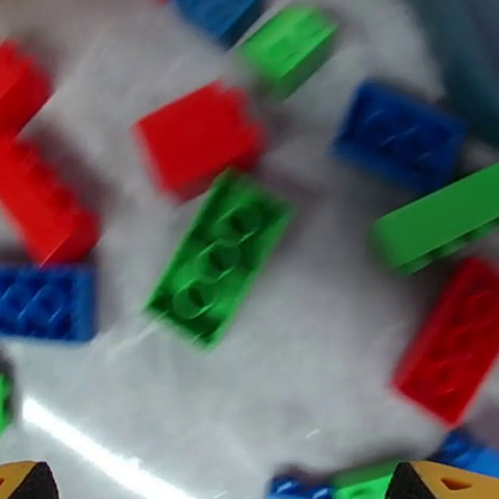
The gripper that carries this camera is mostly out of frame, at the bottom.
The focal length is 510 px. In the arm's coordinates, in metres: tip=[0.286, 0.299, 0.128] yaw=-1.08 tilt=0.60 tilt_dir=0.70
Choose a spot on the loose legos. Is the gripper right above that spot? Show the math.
Loose legos: pixel (219, 257)
Where the gripper would land: (263, 387)
Error right in the image ≈ -0.016 m
Error up in the image ≈ 0.054 m
Image right, in the arm's axes = (cos(yaw), sin(yaw)) = (cos(-1.08), sin(-1.08)) = (0.471, -0.882)
Image up, in the arm's axes = (-sin(yaw), cos(yaw)) = (0.882, 0.471)
Move = error right × image right + error up × image up = -0.016 × (0.471, -0.882) + 0.054 × (0.882, 0.471) = (0.040, 0.040) m
Target = tip + move = (0.286, 0.299) + (0.040, 0.040) = (0.326, 0.339) m
Distance to move = √(0.040² + 0.040²) = 0.057 m
Lined up (within 0.02 m)? 0.057 ≥ 0.02, so no
